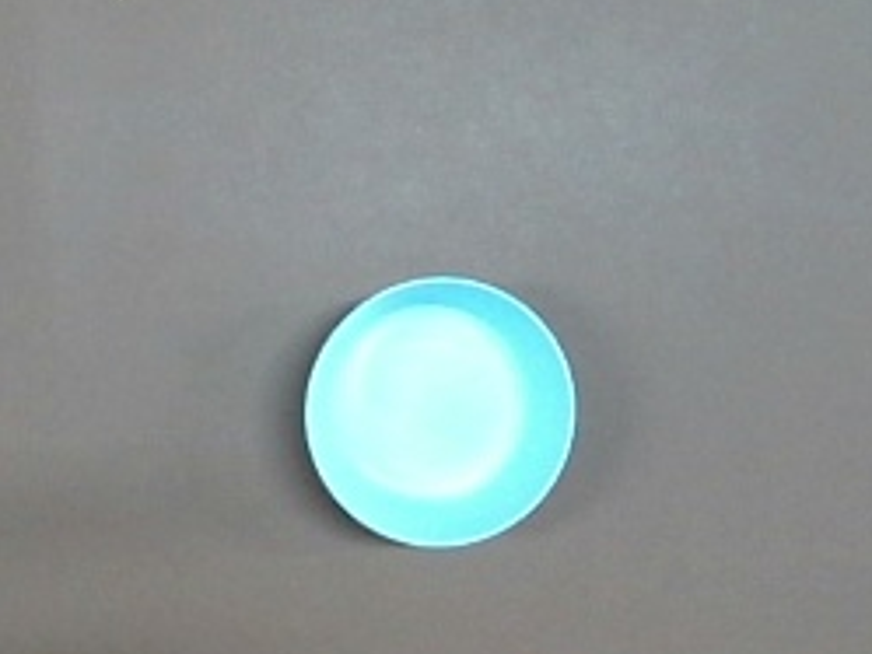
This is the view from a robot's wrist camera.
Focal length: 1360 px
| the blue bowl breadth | 4.8 inches |
